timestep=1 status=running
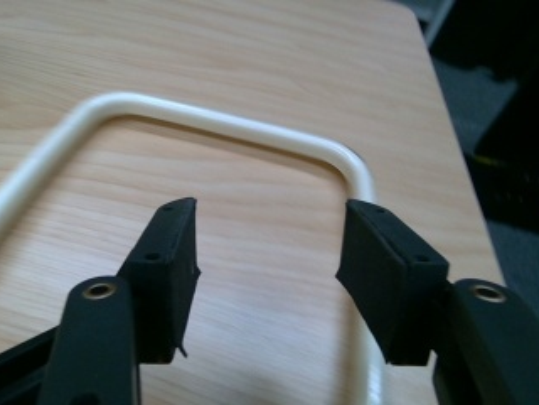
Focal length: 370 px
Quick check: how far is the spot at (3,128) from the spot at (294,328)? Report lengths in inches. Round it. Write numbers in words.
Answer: Seven inches.
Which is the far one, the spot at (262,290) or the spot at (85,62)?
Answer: The spot at (85,62).
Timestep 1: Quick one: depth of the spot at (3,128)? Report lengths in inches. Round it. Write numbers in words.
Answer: Seven inches.
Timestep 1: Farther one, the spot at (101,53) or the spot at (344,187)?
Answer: The spot at (101,53).
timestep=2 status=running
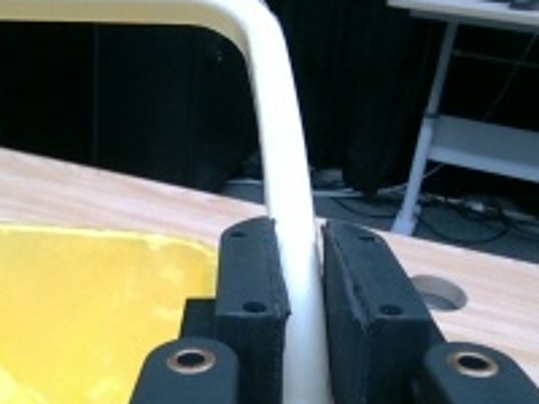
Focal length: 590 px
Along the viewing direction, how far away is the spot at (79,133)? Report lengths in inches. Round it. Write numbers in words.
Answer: Sixty-one inches.
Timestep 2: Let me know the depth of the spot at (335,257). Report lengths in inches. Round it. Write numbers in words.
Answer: Three inches.
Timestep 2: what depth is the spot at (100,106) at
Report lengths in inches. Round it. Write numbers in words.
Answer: Sixty inches.
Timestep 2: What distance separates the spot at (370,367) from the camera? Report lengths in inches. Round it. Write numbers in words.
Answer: Three inches.
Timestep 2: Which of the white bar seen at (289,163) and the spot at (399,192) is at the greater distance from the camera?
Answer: The spot at (399,192).
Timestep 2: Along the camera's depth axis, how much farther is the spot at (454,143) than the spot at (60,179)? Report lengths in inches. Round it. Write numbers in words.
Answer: Forty-nine inches.
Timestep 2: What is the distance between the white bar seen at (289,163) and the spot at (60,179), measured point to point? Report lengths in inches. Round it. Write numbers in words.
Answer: Twenty-one inches.
